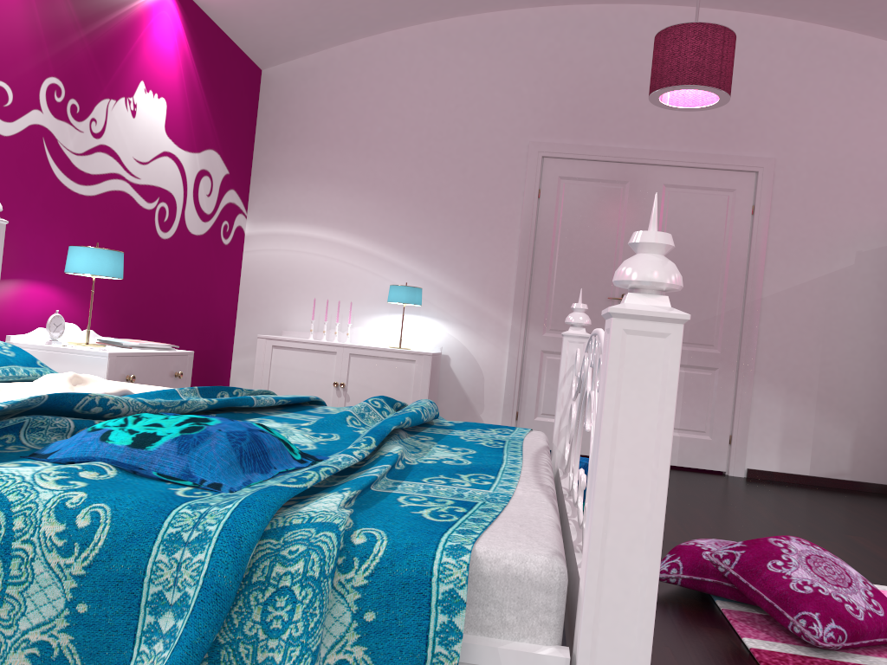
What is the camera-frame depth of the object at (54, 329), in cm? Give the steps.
Edges: (57, 309), (56, 344)
True size across the line of sight ≈ 13.9 cm
Size in pixels = √((57 − 56)² + (344 − 309)²) = 35 px
Focal length ≈ 770 px
Depth = focal length × true size ÷ size in pixels = 770 × 13.9 ÷ 35 = 305.8 cm
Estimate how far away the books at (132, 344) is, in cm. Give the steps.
Edges: (96, 341), (177, 346)
True size across the line of sight ≈ 37.2 cm
Size in pixels = √((177 − 96)² + (346 − 341)²) = 81 px
Depth = focal length × true size ÷ size in pixels = 770 × 37.2 ÷ 81 = 353.6 cm
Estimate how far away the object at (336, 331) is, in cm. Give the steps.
Edges: (337, 301), (337, 341)
True size across the line of sight ≈ 26.8 cm
Size in pixels = 341 − 301 = 40 px
Depth = focal length × true size ÷ size in pixels = 770 × 26.8 ÷ 40 = 515.9 cm
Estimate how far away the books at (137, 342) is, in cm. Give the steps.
Edges: (96, 340), (178, 347)
True size across the line of sight ≈ 37.4 cm
Size in pixels = √((178 − 96)² + (347 − 340)²) = 82 px
Depth = focal length × true size ÷ size in pixels = 770 × 37.4 ÷ 82 = 351.2 cm
